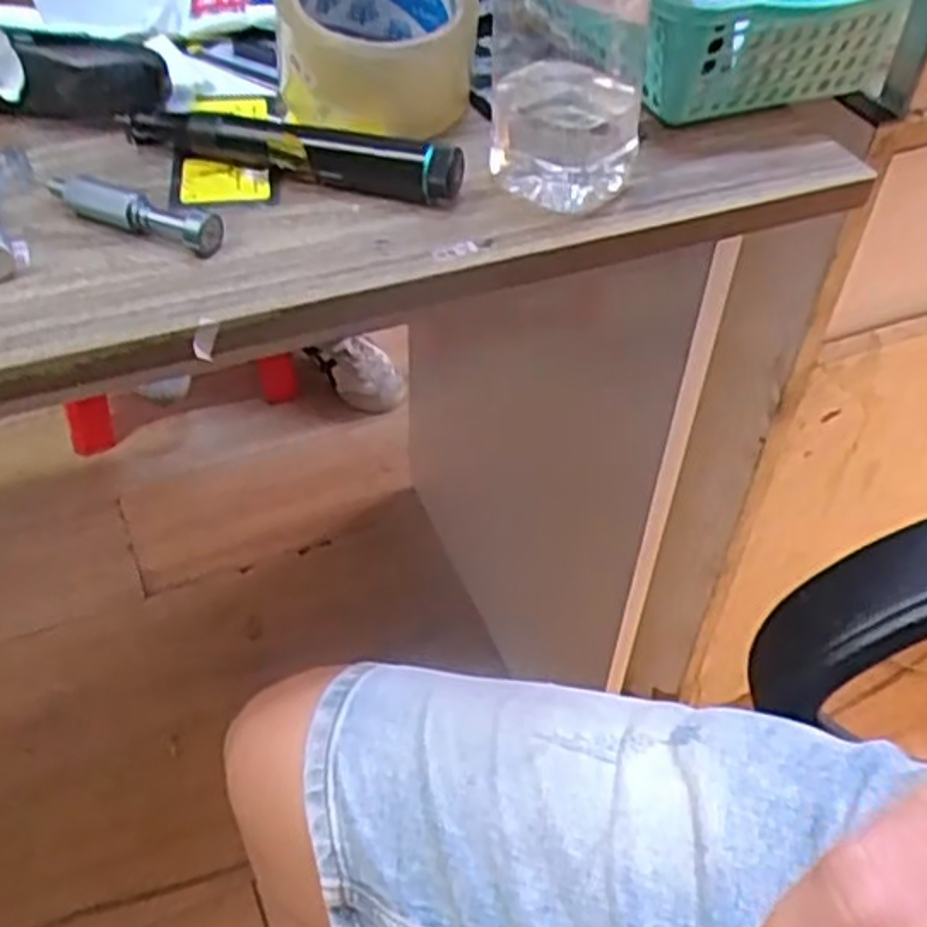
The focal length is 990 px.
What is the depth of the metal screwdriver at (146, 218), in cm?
43.1
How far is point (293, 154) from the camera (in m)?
0.453
